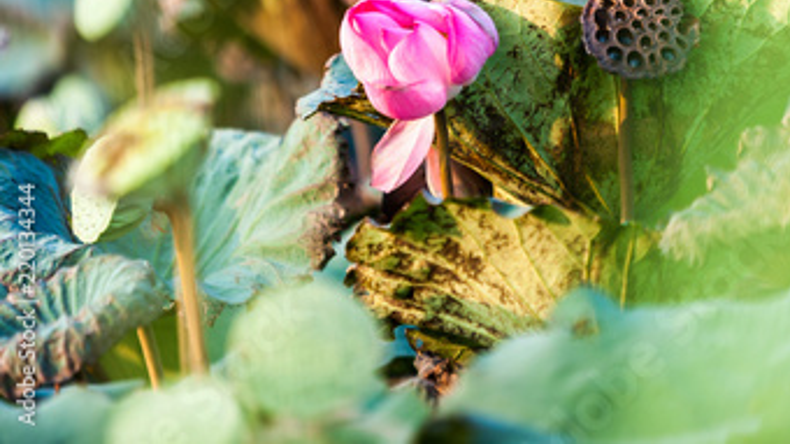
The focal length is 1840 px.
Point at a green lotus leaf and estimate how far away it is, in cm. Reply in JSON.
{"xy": [765, 366], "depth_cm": 120.5}
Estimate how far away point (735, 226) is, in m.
1.378
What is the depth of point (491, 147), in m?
1.515
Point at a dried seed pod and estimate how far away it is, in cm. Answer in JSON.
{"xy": [637, 26], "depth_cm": 142.7}
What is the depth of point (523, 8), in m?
1.486
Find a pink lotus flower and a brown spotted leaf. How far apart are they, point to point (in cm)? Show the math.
Pink lotus flower: pixel (414, 70), depth ≈ 135.9 cm
Brown spotted leaf: pixel (470, 268), depth ≈ 141.2 cm
Difference in the image plane ≈ 15.7 cm
Depth difference = 141.2 - 135.9 = 5.3 cm
Total distance = sqrt(difference in the image plane^2 + depth difference^2) = sqrt(15.7^2 + 5.3^2) = 16.6 cm
